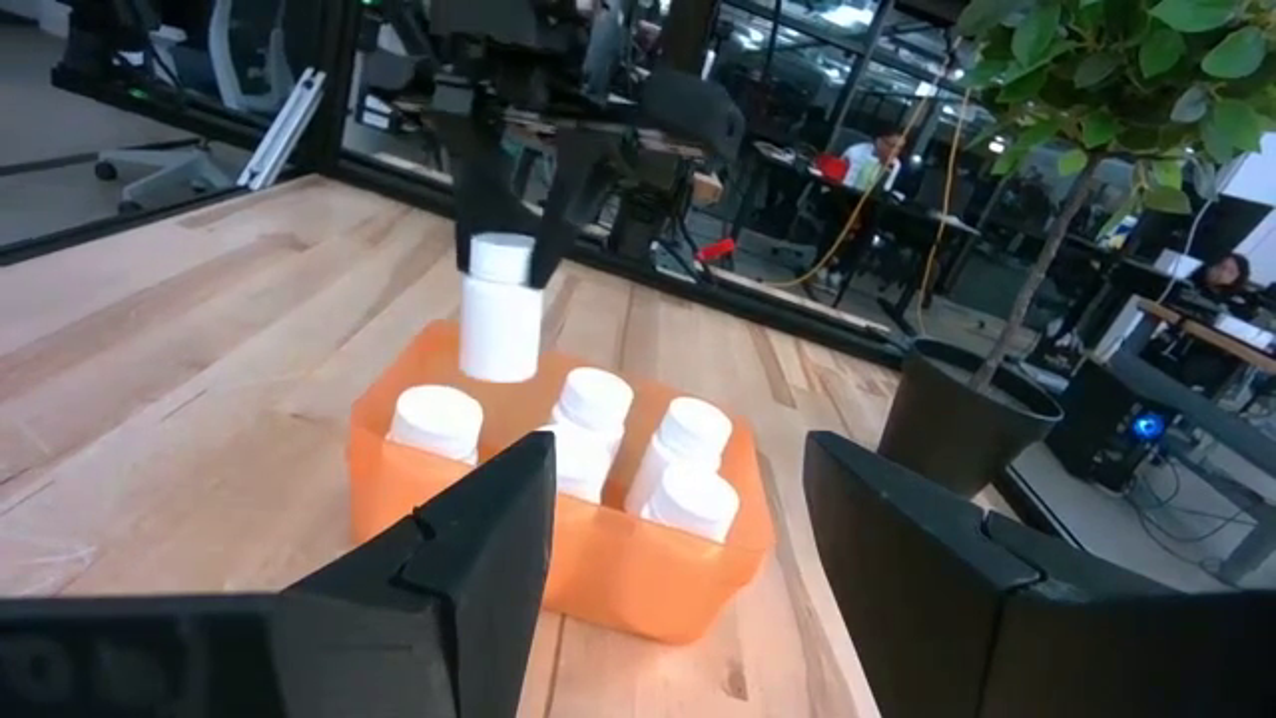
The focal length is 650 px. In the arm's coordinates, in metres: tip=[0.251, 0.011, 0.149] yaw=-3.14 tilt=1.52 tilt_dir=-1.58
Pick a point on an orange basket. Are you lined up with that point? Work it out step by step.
Orange basket: at (644, 579)
Where the gripper would land if lowered vertically: below the picture
Offset right in the picture ~ 0.032 m
Offset up in the picture ~ 0.124 m
Picture right, in the arm's axes = (cos(yaw), sin(yaw)) = (cos(-3.14), sin(-3.14)) = (-1.000, -0.002)
Picture up, in the arm's axes = (-sin(yaw), cos(yaw)) = (0.002, -1.000)
Move = offset right * picture right + offset up * picture up = 0.032 * (-1.000, -0.002) + 0.124 * (0.002, -1.000) = (-0.032, -0.124) m
New position = tip + move = (0.251, 0.011) + (-0.032, -0.124) = (0.219, -0.113) m
Distance to move = sqrt((-0.032)**2 + (-0.124)**2) = 0.128 m
Lined up (within 0.02 m)? 0.128 >= 0.02, so no
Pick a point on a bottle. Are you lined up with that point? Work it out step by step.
Bottle: at (503, 306)
Where the gripper would land if lowered vertically: below the picture
Offset right in the picture ~ -0.060 m
Offset up in the picture ~ 0.197 m
Picture right, in the arm's axes = (cos(yaw), sin(yaw)) = (cos(-3.14), sin(-3.14)) = (-1.000, -0.002)
Picture up, in the arm's axes = (-sin(yaw), cos(yaw)) = (0.002, -1.000)
Move = offset right * picture right + offset up * picture up = -0.060 * (-1.000, -0.002) + 0.197 * (0.002, -1.000) = (0.060, -0.197) m
New position = tip + move = (0.251, 0.011) + (0.060, -0.197) = (0.311, -0.186) m
Distance to move = sqrt(0.060**2 + (-0.197)**2) = 0.206 m
Lined up (within 0.02 m)? 0.206 >= 0.02, so no
